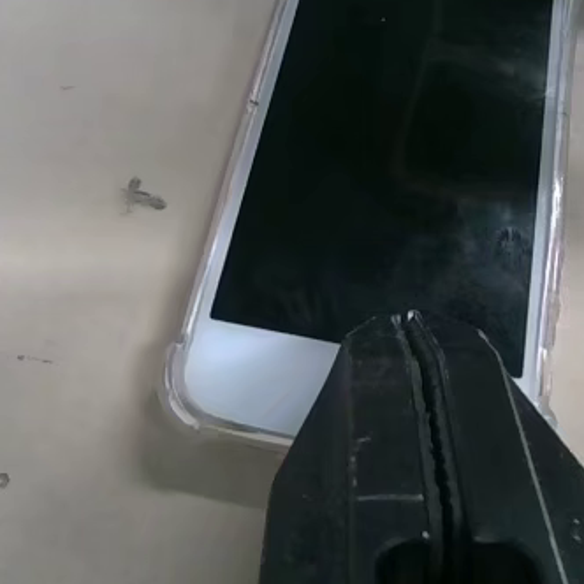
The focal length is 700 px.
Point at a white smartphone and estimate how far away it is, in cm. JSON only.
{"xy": [398, 166], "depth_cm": 11.8}
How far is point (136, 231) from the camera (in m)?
0.12
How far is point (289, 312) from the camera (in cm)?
10.8
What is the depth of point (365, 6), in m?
0.13
